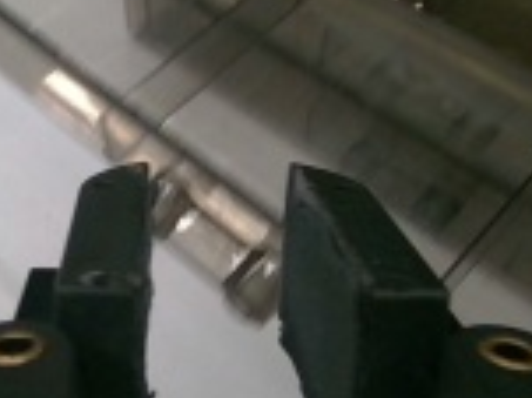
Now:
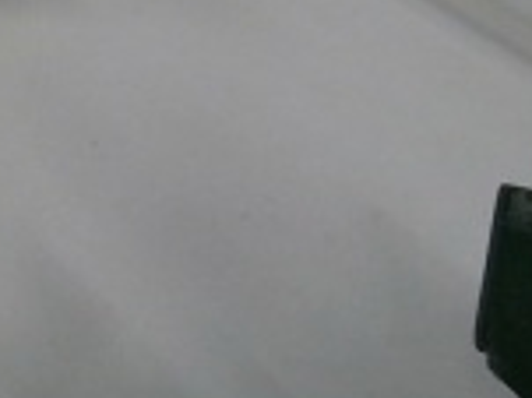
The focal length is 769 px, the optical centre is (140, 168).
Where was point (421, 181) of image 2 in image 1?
out of view
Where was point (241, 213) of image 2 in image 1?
out of view
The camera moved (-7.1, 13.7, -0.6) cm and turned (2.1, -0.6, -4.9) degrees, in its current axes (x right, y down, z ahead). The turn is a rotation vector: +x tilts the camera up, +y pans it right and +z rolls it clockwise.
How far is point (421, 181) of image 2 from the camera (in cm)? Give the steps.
Match in image 1: out of view, so can't triangulate
Depth ≈ 16.1 cm
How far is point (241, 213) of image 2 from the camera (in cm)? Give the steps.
Match in image 1: out of view, so can't triangulate
Depth ≈ 15.8 cm
